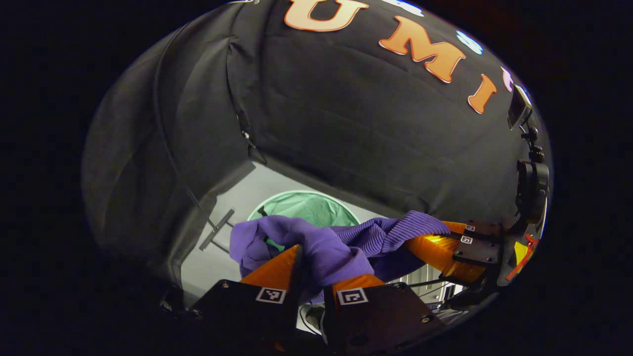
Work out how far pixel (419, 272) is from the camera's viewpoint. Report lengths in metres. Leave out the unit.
0.433

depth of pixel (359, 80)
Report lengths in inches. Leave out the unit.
19.0

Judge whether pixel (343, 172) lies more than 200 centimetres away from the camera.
no

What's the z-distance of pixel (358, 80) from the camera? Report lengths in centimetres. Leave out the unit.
48.3

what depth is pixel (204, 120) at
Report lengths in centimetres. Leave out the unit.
50.4

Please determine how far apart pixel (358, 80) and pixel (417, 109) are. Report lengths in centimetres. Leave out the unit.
27.9

